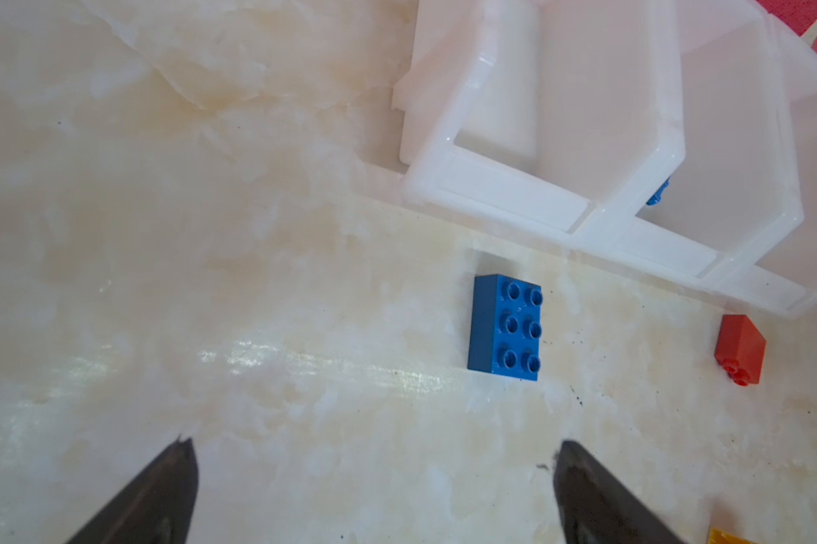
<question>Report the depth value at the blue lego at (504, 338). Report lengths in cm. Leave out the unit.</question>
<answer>22.1</answer>
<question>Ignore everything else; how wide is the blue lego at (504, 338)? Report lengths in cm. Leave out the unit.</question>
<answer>3.7</answer>
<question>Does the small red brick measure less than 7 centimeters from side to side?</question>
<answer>yes</answer>
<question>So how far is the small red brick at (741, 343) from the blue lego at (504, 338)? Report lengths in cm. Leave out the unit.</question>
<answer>24.2</answer>
